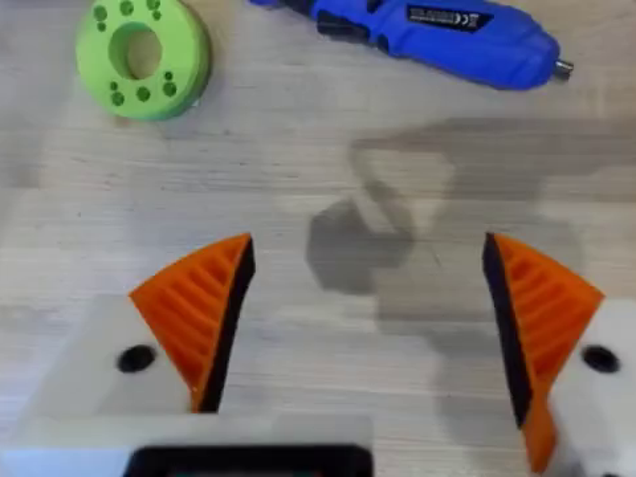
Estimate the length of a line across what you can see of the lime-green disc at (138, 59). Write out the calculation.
Real span ≈ 9.0 cm
Opposite edges: (77, 59), (208, 59)
Span in pixels = 208 - 77 = 131 px
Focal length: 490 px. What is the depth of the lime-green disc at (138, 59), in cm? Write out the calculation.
Distance = focal length · real span / span in pixels = 490 · 9.0 / 131 = 33.7 cm
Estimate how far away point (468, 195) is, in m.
0.34
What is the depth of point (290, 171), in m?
0.35
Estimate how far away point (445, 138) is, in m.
0.34
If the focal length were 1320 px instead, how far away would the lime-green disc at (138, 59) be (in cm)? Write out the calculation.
Distance = focal length · real span / span in pixels = 1320 · 9.0 / 131 = 90.7 cm
